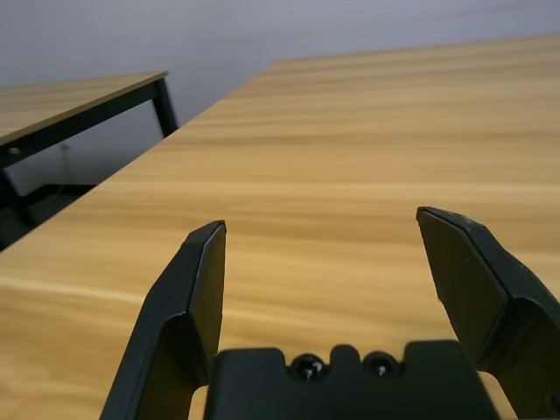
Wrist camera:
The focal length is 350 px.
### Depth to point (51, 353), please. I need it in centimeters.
18.7 centimeters.

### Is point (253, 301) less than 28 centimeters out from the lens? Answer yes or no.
yes

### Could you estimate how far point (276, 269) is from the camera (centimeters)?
Roughly 21.8 centimeters.

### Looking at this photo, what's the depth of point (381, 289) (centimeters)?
Approximately 19.1 centimeters.

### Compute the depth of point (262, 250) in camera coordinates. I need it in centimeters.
It's roughly 23.5 centimeters from the lens.

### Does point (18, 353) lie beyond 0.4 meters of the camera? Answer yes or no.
no

